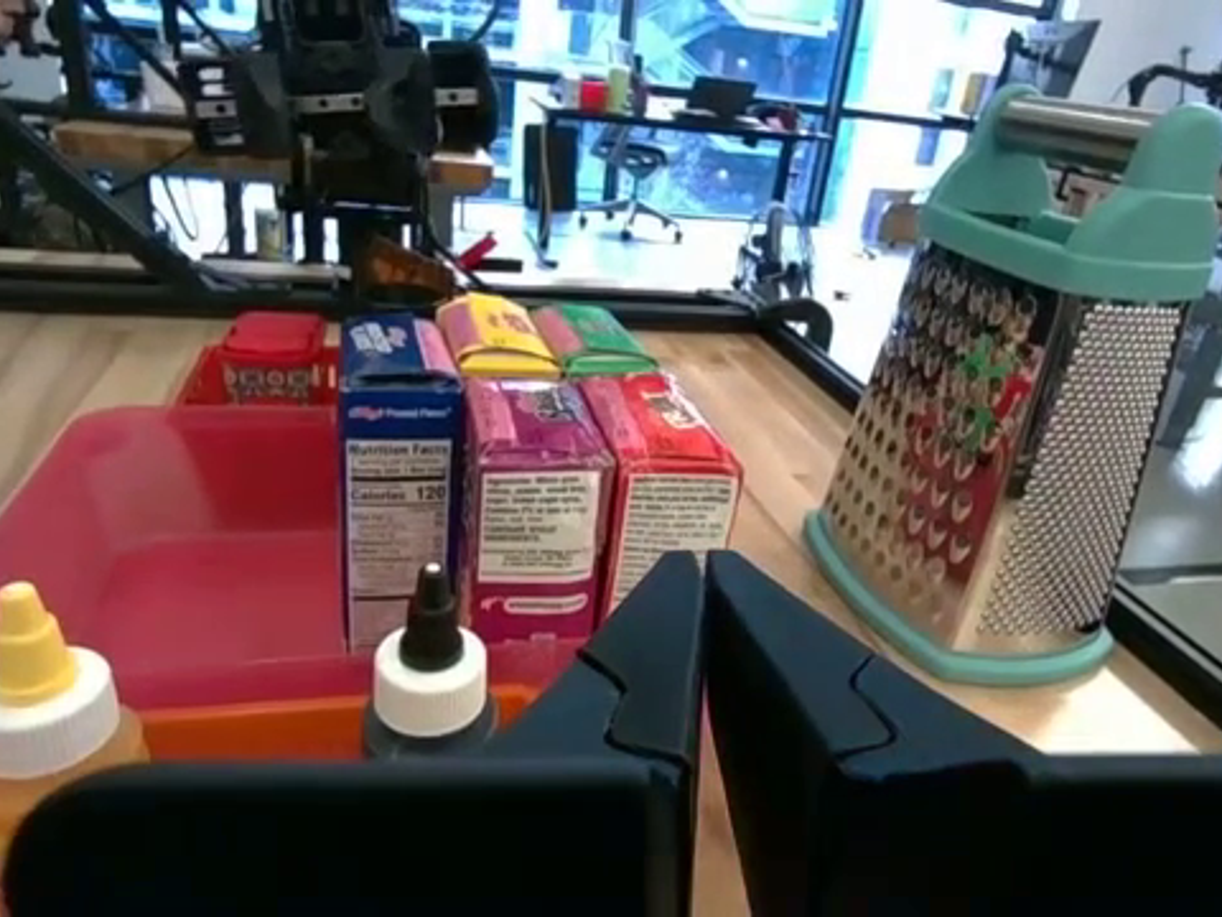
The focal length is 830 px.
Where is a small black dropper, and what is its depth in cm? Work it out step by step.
Location: (431, 640)
Edge pixels: (431, 564), (431, 671)
Apparent span = 671 − 564 = 107 px
Real span ≈ 2.5 cm
Depth = focal length × real span ÷ apparent span = 830 × 2.5 ÷ 107 = 19.4 cm
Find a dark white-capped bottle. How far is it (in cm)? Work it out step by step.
Location: (431, 709)
Edge pixels: (375, 661), (484, 661)
Apparent span = 484 − 375 = 109 px
Real span ≈ 2.5 cm
Depth = focal length × real span ÷ apparent span = 830 × 2.5 ÷ 109 = 19.0 cm
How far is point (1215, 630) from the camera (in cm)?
200.4
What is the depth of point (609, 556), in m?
0.269
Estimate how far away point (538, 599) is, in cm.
26.6
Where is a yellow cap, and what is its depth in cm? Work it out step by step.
Location: (36, 671)
Edge pixels: (34, 589), (34, 704)
Apparent span = 704 − 589 = 115 px
Real span ≈ 2.3 cm
Depth = focal length × real span ÷ apparent span = 830 × 2.3 ÷ 115 = 16.6 cm
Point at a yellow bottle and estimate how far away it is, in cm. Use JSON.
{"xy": [52, 729], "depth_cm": 16.3}
